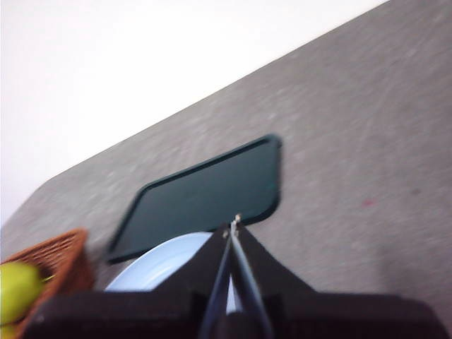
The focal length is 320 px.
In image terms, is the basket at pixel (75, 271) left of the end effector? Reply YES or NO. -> YES.
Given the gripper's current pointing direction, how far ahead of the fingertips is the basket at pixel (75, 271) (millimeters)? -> About 203 mm.
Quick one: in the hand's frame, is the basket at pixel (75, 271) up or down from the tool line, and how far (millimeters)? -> 177 mm down.
